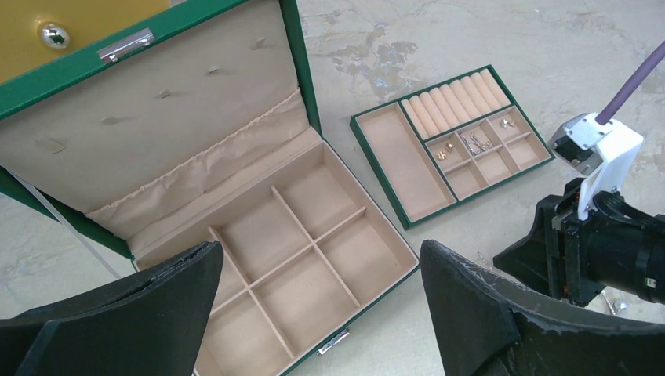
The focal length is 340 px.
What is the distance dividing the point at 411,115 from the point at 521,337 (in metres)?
0.388

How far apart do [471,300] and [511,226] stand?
0.366 metres

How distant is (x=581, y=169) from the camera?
9.89 inches

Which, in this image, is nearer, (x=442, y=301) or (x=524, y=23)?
(x=442, y=301)

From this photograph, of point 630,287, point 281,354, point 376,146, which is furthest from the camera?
point 376,146

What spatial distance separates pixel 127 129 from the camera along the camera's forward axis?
246 mm

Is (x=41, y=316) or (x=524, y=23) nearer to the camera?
(x=41, y=316)

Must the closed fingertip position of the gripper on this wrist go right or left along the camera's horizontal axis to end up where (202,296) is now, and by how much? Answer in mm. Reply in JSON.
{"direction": "left", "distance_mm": 43}

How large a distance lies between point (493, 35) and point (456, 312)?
1.731 feet

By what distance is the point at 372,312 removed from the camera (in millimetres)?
371

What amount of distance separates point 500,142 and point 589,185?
193 millimetres

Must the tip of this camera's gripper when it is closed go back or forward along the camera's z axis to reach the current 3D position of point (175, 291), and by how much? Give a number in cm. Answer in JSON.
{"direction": "back", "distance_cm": 4.4}

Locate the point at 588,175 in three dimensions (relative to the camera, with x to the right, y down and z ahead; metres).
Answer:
(0.187, -0.012, 0.249)

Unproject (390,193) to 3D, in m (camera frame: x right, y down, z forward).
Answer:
(0.064, 0.002, 0.405)

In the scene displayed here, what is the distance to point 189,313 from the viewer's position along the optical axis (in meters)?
0.114

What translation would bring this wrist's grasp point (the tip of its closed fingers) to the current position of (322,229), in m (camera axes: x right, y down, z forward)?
(-0.010, 0.020, 0.244)

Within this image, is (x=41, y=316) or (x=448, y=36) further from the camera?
(x=448, y=36)

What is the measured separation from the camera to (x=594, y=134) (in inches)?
9.39

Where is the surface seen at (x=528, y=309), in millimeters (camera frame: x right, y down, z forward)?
(42, 26, 74)

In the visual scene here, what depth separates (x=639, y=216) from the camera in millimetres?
245

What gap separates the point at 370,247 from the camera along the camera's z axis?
389 millimetres

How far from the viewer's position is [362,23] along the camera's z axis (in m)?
0.498

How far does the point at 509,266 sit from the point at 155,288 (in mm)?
346

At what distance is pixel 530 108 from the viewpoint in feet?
1.541

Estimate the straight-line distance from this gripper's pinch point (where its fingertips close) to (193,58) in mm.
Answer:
179

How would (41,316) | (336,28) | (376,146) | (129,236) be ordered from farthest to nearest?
(336,28)
(376,146)
(129,236)
(41,316)

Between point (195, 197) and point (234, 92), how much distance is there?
0.118m
